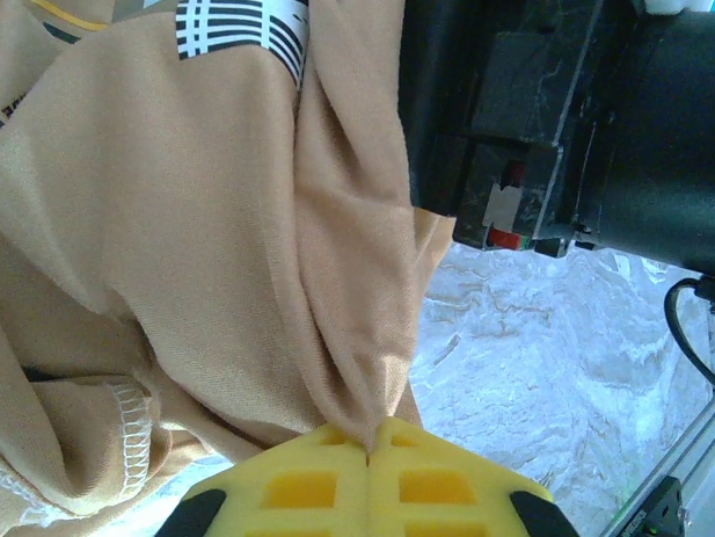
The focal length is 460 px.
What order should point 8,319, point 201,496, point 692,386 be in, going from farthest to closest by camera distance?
point 692,386
point 8,319
point 201,496

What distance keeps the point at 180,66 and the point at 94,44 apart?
20mm

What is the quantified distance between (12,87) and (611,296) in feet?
1.316

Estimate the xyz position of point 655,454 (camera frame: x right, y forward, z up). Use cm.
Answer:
(28.5, 42.7, -17.8)

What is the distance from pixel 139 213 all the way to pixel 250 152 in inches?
1.03

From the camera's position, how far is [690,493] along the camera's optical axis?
48.2 cm

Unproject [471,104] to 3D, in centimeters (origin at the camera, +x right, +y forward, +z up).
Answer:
(2.4, 9.7, 3.5)

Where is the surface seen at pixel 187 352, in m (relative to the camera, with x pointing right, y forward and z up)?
(-0.034, 0.090, -0.017)

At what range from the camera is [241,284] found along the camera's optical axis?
0.283ft

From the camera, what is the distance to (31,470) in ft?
0.311

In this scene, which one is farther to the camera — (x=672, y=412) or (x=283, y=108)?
(x=672, y=412)

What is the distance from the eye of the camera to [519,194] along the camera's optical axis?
90 mm

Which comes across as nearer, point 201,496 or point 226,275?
point 201,496

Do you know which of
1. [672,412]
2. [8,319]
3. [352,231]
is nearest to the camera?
[352,231]

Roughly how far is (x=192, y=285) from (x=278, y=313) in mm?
19

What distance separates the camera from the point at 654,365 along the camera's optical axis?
0.429 m

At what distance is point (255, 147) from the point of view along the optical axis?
0.267 ft

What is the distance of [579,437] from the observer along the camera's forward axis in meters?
0.336

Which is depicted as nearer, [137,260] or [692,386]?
[137,260]

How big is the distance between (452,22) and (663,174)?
0.054 meters

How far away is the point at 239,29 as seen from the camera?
0.083m

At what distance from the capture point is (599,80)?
3.59 inches

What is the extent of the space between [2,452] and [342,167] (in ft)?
0.301
